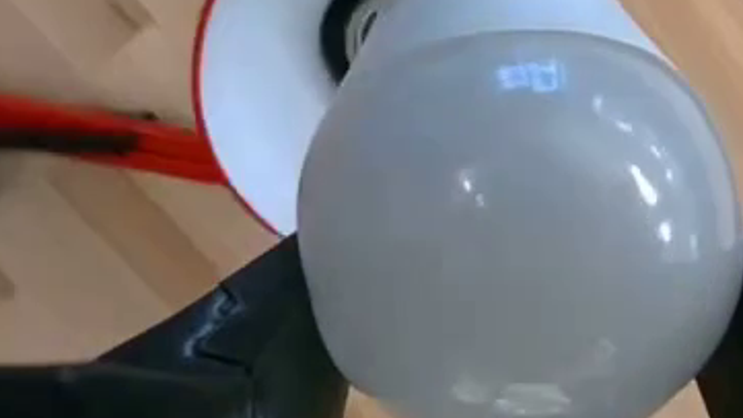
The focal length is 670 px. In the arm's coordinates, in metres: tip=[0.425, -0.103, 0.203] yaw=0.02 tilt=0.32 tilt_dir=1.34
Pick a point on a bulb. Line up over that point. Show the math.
Bulb: pixel (517, 186)
Where the gripper would land: (517, 225)
Offset right in the image ≈ -0.008 m
Offset up in the image ≈ 0.013 m
Image right, in the arm's axes = (cos(yaw), sin(yaw)) = (cos(0.02), sin(0.02)) = (1.000, 0.020)
Image up, in the arm's axes = (-sin(yaw), cos(yaw)) = (-0.020, 1.000)
Move = offset right × image right + offset up × image up = -0.008 × (1.000, 0.020) + 0.013 × (-0.020, 1.000) = (-0.008, 0.013) m
Target = tip + move = (0.425, -0.103) + (-0.008, 0.013) = (0.417, -0.090) m
Length of the move = √((-0.008)² + 0.013²) = 0.015 m
Already lined up (within 0.02 m)? 0.015 < 0.02, so yes
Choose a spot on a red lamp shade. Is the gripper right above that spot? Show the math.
Red lamp shade: pixel (268, 79)
Where the gripper would land: (517, 225)
Offset right in the image ≈ -0.057 m
Offset up in the image ≈ 0.023 m
Image right, in the arm's axes = (cos(yaw), sin(yaw)) = (cos(0.02), sin(0.02)) = (1.000, 0.020)
Image up, in the arm's axes = (-sin(yaw), cos(yaw)) = (-0.020, 1.000)
Move = offset right × image right + offset up × image up = -0.057 × (1.000, 0.020) + 0.023 × (-0.020, 1.000) = (-0.057, 0.022) m
Target = tip + move = (0.425, -0.103) + (-0.057, 0.022) = (0.368, -0.081) m
Length of the move = √((-0.057)² + 0.022²) = 0.061 m
Lined up (within 0.02 m)? 0.061 ≥ 0.02, so no
